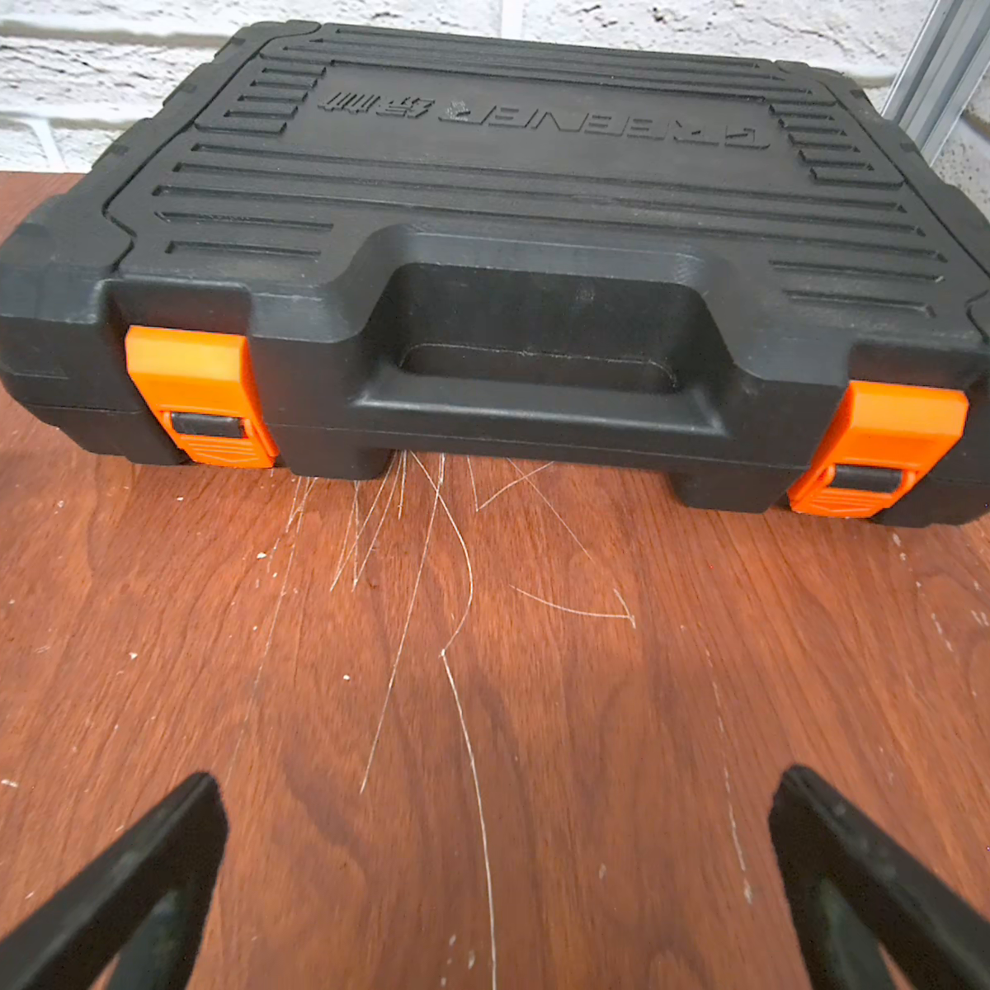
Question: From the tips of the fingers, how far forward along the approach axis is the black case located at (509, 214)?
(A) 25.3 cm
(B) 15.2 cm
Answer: B

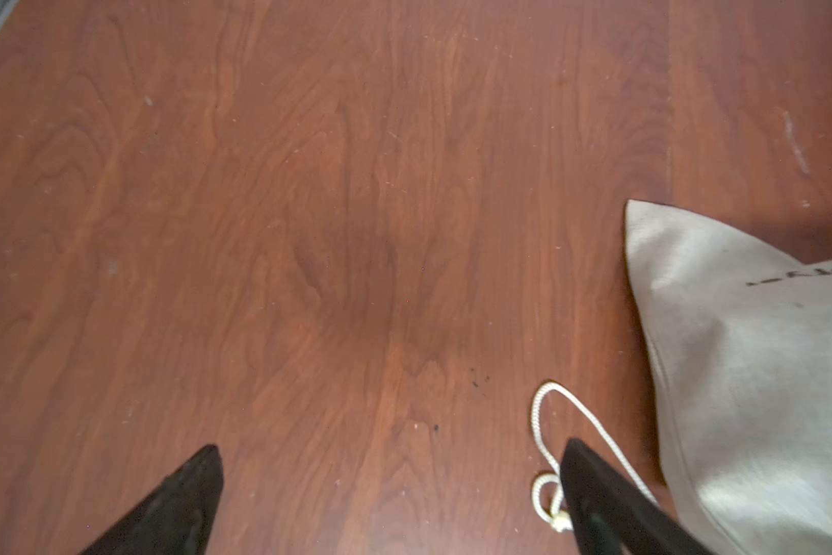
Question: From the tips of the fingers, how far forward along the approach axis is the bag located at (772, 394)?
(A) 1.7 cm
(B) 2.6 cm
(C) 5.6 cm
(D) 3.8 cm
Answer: C

